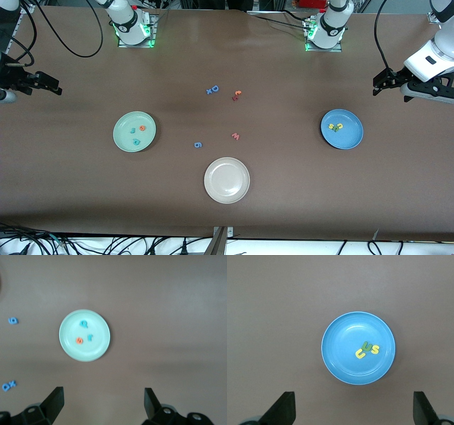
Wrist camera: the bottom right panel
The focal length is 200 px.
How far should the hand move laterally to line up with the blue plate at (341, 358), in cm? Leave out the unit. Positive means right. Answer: -6.4
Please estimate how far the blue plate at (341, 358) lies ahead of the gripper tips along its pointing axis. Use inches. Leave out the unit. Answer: 15.1
